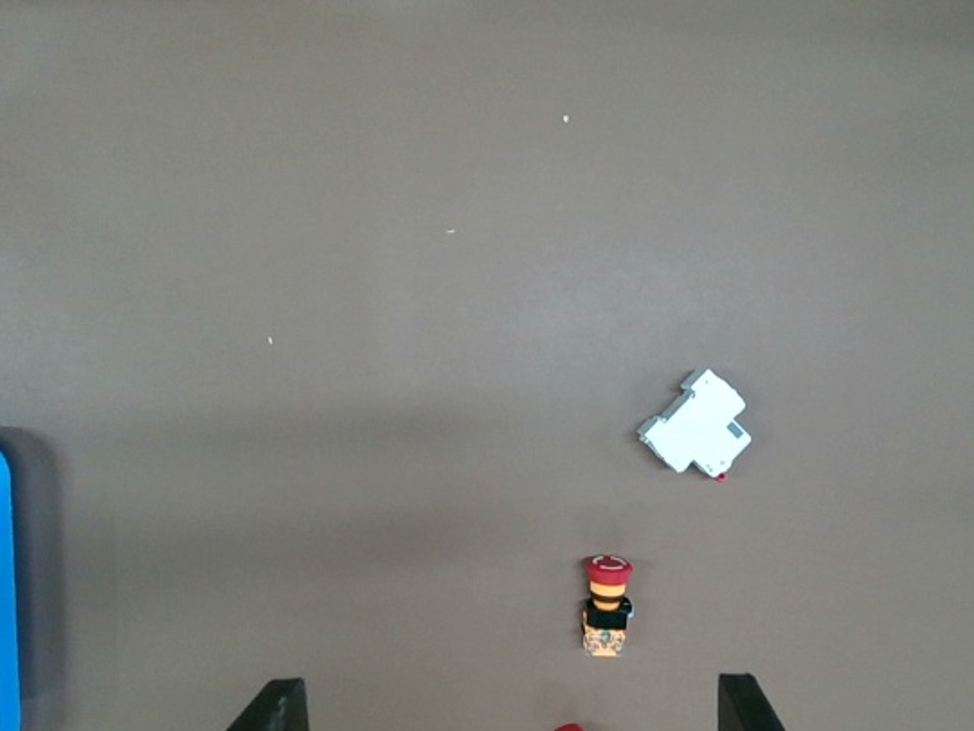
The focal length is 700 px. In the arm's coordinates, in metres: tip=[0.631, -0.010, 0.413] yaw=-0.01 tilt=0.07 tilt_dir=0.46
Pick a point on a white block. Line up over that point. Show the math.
White block: pixel (697, 424)
Going straight down, the gripper lands at: (511, 464)
Error right in the picture ≈ 0.149 m
Error up in the picture ≈ 0.032 m
Picture right, in the arm's axes = (cos(yaw), sin(yaw)) = (cos(-0.01), sin(-0.01)) = (1.000, -0.010)
Picture up, in the arm's axes = (-sin(yaw), cos(yaw)) = (0.010, 1.000)
Move = error right × picture right + error up × picture up = 0.149 × (1.000, -0.010) + 0.032 × (0.010, 1.000) = (0.149, 0.031) m
Target = tip + move = (0.631, -0.010) + (0.149, 0.031) = (0.780, 0.021) m
Distance to move = √(0.149² + 0.031²) = 0.152 m
Lined up to begin with (within 0.02 m)? 0.152 ≥ 0.02, so no
